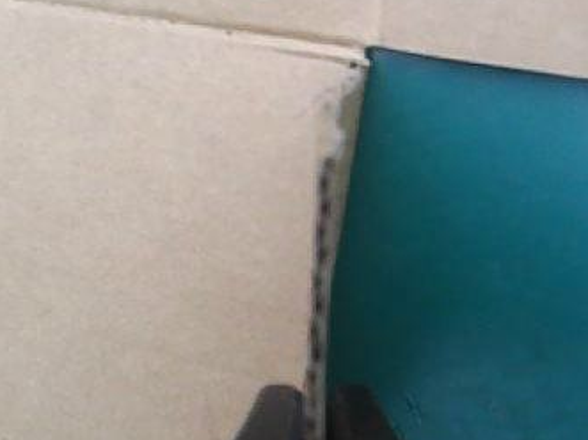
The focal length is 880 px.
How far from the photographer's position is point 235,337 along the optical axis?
0.595 ft

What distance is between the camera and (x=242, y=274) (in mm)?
178

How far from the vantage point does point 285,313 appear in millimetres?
177

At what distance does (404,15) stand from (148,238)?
0.069 m

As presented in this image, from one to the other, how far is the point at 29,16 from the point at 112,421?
0.287ft

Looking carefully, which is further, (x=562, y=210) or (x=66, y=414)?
(x=66, y=414)

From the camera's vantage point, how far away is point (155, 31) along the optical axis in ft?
0.564

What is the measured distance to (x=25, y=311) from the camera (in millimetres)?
193

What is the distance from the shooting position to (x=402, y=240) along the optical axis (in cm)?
16.6

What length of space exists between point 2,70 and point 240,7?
0.053 m

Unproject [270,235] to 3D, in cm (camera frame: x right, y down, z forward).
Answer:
(-0.5, 0.3, 17.5)

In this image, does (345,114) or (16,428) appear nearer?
(345,114)

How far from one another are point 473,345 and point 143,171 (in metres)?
0.074

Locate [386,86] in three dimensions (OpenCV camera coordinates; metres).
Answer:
(0.017, -0.025, 0.161)

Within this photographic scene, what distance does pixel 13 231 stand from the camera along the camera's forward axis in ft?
0.623

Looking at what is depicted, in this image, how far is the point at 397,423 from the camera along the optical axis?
0.174 metres

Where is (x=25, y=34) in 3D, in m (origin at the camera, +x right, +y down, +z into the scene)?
(-0.054, -0.038, 0.179)

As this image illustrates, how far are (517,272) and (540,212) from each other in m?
0.012

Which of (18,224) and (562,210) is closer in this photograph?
(562,210)

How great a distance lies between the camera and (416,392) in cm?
17.2

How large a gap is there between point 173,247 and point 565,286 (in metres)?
0.078
